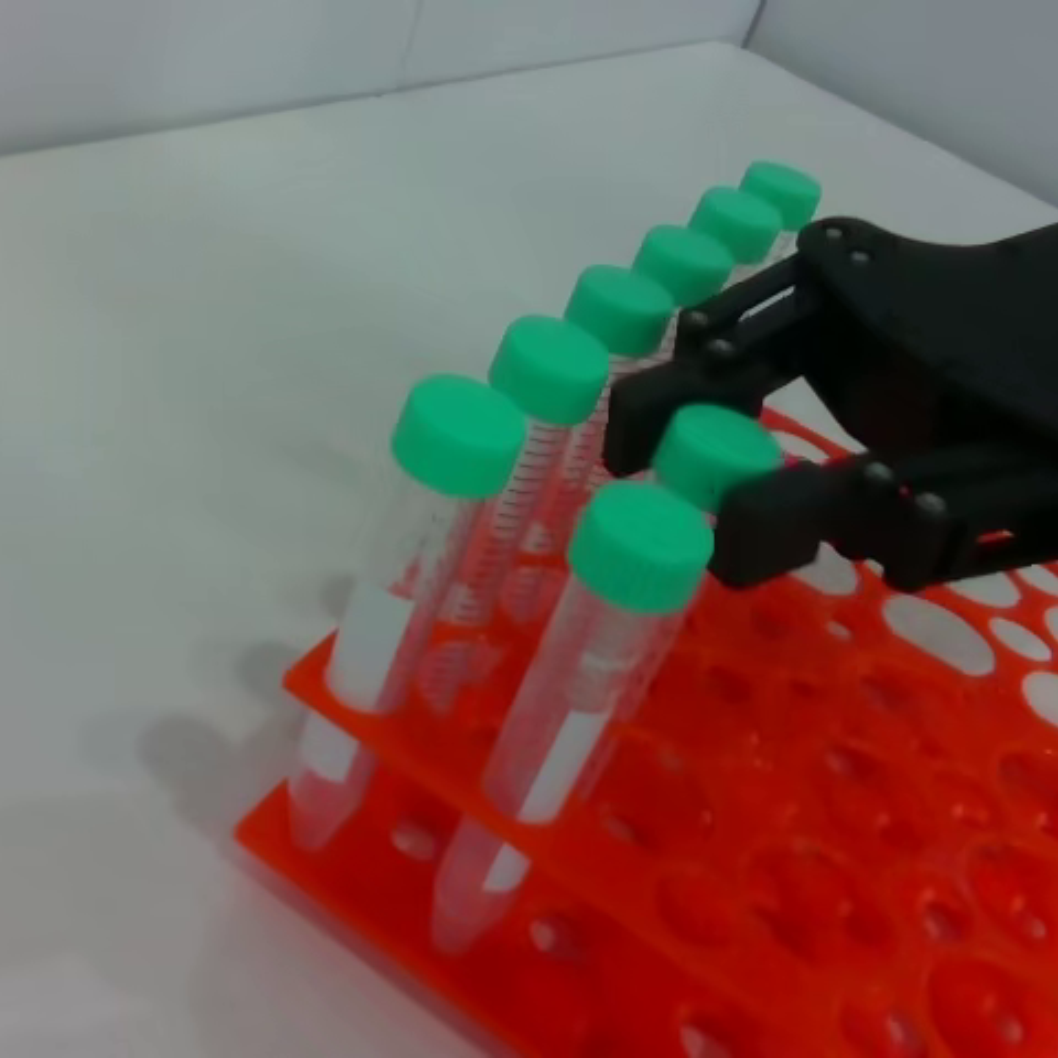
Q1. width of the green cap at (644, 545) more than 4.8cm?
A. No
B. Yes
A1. A

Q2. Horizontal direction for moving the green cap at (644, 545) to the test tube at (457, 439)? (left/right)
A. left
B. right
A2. A

